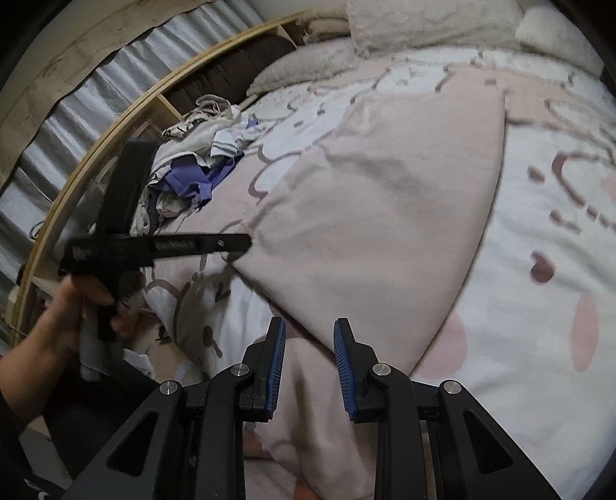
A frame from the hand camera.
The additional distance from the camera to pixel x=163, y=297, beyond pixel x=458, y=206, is 5.9 in.
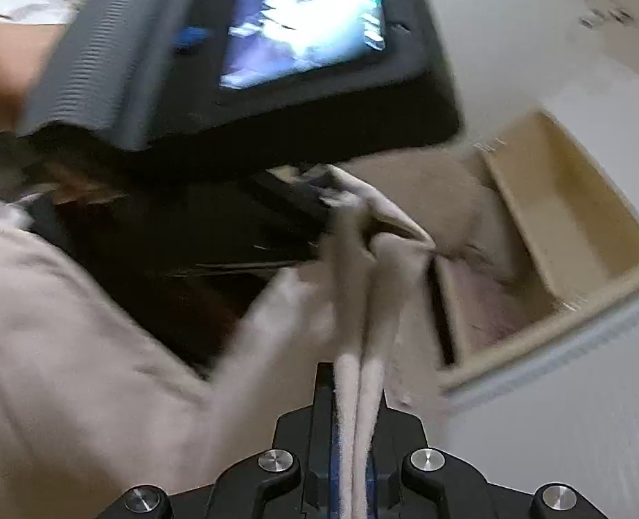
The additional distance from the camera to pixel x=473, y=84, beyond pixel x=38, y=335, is 38.9 in.
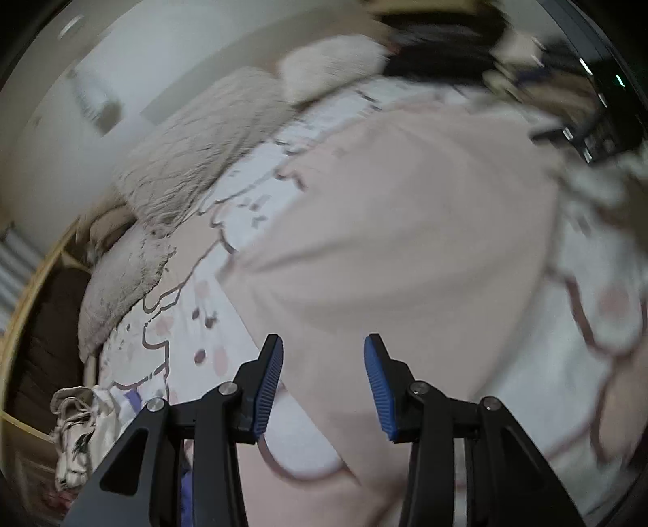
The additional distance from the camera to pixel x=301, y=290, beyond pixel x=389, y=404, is 8.1 in.
